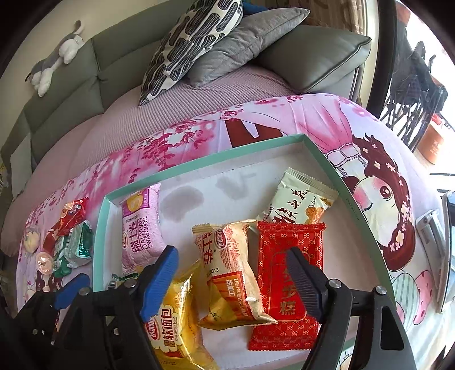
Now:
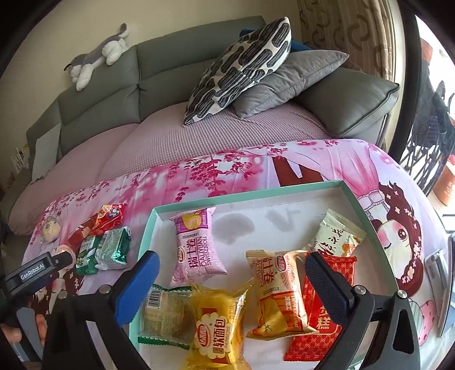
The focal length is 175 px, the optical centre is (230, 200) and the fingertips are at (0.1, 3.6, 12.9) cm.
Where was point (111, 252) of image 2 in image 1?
[75, 249]
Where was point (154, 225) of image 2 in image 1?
[108, 213]
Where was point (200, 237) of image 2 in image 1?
[140, 218]
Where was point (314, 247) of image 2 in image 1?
[269, 214]
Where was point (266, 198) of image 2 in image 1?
[215, 164]
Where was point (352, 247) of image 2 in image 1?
[319, 211]
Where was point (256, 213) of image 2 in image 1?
[206, 183]
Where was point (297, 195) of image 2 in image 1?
[251, 156]
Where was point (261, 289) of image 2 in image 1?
[205, 271]
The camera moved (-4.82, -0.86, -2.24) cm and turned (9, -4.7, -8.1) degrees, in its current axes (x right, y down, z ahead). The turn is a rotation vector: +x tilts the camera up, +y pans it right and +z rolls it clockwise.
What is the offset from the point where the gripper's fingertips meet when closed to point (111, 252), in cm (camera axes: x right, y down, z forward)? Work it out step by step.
In image 1: (75, 249)
Lens distortion: too large to triangulate
Depth by eye ≈ 19.7 cm
Right of the camera ≈ -16.8 cm
Down from the camera ≈ 7.3 cm
From the fingertips = (right, down, depth) − fingertips = (-16.8, 7.3, 19.7) − (0.1, 3.6, 12.9) = (-16.9, 3.7, 6.8) cm
Would closing now pinch that exact spot? no
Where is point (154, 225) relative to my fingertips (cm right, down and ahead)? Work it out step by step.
In image 1: (108, 213)
Lens distortion: too large to triangulate
Depth by eye ≈ 23.4 cm
Right of the camera ≈ -11.0 cm
Down from the camera ≈ 3.5 cm
From the fingertips = (right, down, depth) − fingertips = (-11.0, 3.5, 23.4) − (0.1, 3.6, 12.9) = (-11.1, -0.1, 10.5) cm
Would closing now pinch that exact spot? no
